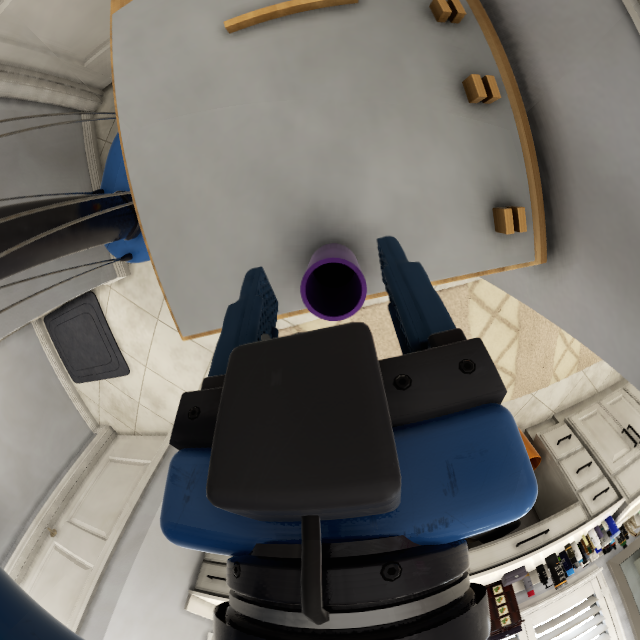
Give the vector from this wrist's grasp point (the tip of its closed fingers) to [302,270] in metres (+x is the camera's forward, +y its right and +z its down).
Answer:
(0.100, -0.018, -0.019)

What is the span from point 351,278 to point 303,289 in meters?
0.079

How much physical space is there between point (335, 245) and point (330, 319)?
0.240ft

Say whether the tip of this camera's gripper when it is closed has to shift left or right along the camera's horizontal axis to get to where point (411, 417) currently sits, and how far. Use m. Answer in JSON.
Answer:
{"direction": "right", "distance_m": 0.019}

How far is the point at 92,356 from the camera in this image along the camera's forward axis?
1326 mm

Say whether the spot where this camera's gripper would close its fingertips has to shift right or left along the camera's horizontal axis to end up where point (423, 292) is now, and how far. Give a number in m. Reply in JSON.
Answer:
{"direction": "right", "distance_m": 0.037}

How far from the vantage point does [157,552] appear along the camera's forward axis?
0.776 m

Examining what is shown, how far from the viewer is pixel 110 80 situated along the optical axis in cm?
71.0

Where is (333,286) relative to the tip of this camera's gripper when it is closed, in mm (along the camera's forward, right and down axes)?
(99, 10, -4)

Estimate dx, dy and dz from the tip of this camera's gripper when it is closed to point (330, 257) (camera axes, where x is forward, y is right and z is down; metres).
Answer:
(0.020, 0.004, -0.013)

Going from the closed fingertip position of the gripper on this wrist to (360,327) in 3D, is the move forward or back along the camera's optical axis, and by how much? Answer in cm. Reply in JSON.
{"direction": "back", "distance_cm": 10.1}

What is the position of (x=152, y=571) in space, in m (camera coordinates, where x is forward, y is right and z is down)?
(0.690, -0.710, 1.066)

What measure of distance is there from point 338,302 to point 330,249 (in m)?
0.041

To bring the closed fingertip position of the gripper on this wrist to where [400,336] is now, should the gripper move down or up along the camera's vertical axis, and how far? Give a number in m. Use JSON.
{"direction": "down", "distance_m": 0.034}

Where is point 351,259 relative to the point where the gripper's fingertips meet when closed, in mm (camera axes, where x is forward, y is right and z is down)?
(33, 19, -15)

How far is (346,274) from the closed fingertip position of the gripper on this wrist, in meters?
0.098

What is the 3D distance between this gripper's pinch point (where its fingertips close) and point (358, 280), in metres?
0.059

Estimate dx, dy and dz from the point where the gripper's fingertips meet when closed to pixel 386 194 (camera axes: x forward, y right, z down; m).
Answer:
(0.069, 0.056, -0.083)

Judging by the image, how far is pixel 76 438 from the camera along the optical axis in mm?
1362

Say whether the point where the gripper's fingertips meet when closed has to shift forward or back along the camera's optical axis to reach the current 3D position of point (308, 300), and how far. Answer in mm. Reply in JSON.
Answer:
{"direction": "forward", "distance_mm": 34}
